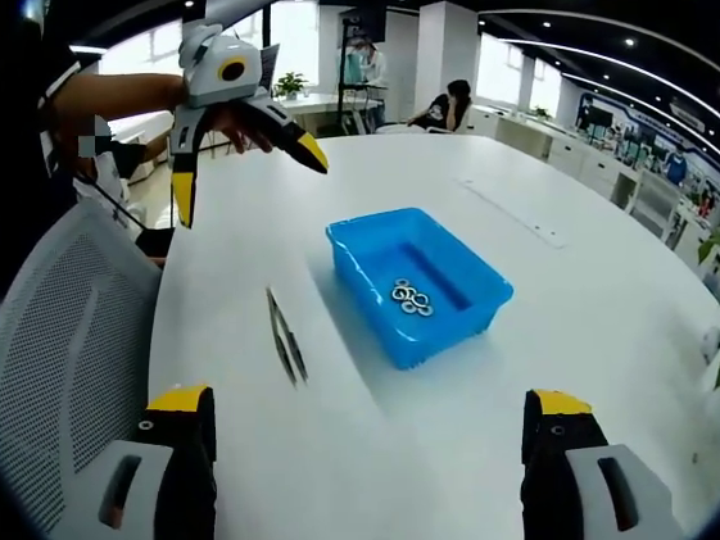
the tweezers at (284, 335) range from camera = 24.2 cm.
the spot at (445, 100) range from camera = 204.7 cm.
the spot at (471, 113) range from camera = 292.5 cm.
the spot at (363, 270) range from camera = 31.1 cm.
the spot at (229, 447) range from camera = 15.5 cm.
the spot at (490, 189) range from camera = 53.0 cm.
